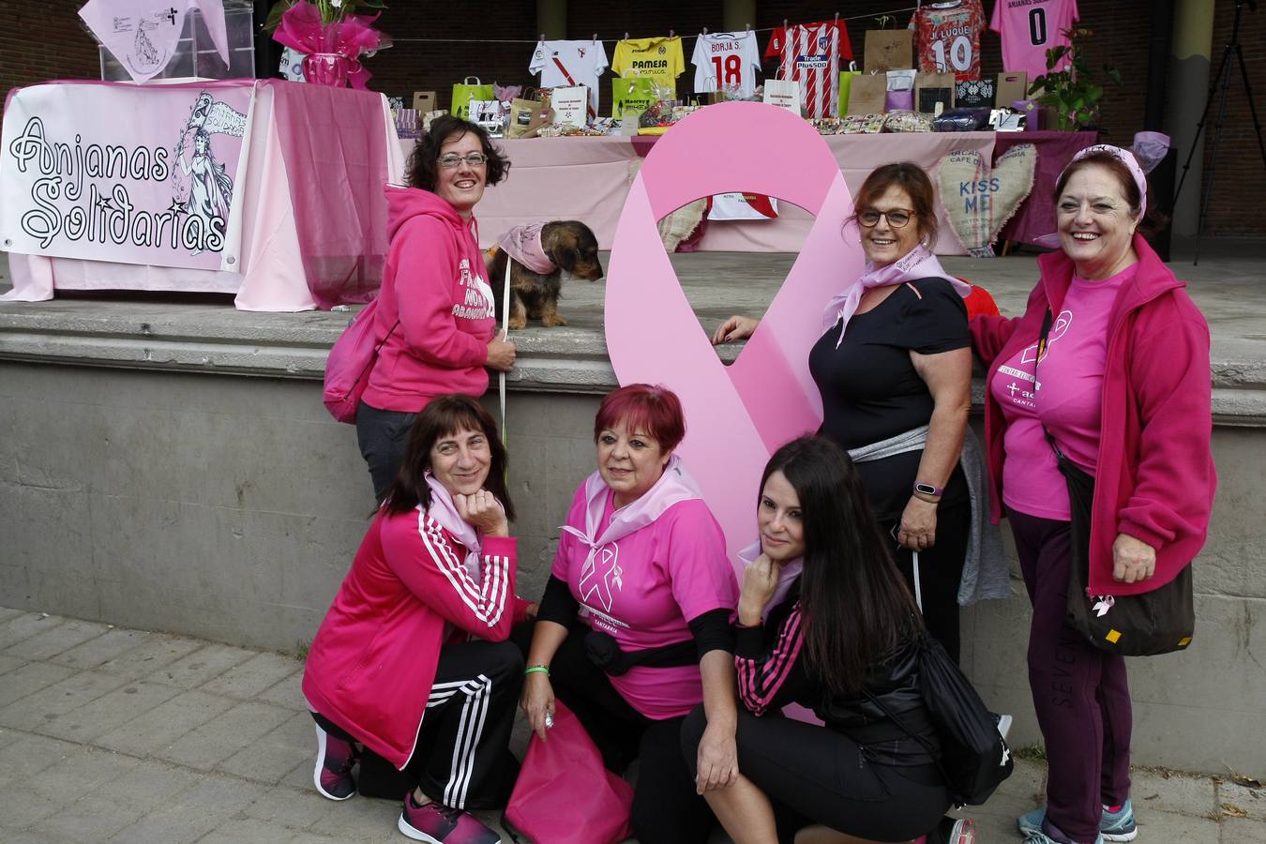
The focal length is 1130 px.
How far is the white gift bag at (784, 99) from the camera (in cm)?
880.5
